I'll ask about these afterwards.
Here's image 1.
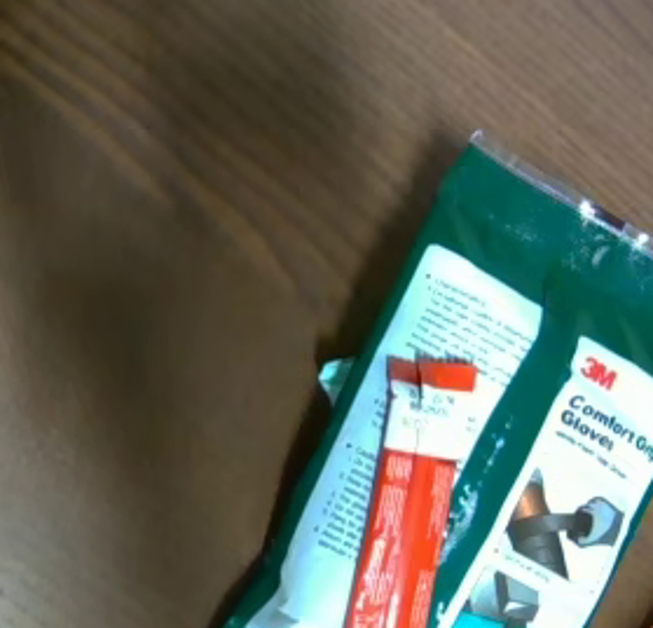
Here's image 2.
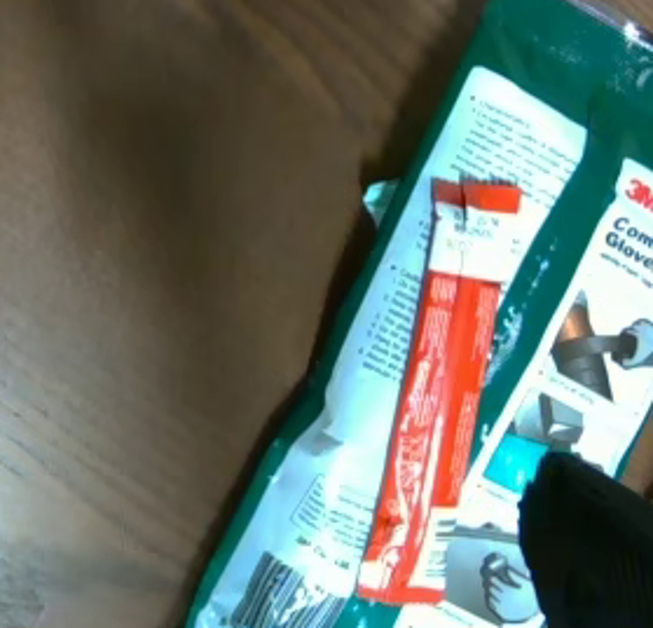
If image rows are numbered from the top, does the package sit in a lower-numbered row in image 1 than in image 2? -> no
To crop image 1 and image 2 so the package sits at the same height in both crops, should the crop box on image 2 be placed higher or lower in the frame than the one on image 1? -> higher
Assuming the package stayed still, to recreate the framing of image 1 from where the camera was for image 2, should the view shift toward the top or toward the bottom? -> toward the top
